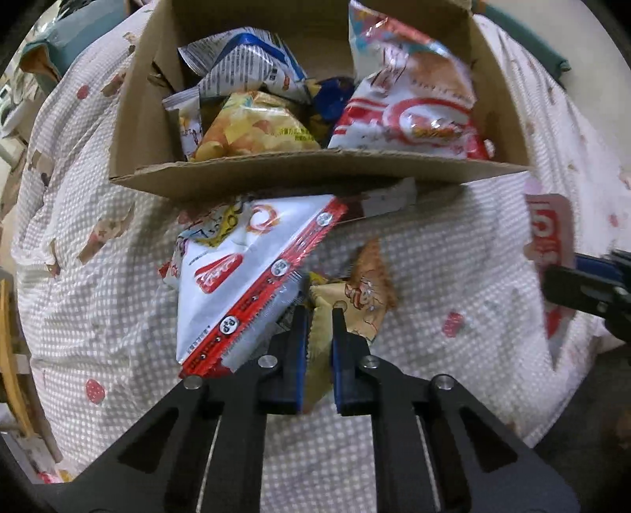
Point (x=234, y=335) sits 3.5 inches from the camera.
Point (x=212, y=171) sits 4.2 inches from the camera.
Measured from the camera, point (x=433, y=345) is 6.2 inches away.
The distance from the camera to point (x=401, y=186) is 6.9 inches.
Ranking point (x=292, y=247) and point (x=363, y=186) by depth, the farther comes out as point (x=363, y=186).
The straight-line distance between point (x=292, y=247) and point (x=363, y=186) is 3.5 inches.
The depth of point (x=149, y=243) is 6.1 inches.
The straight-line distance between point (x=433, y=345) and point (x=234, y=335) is 5.6 inches.
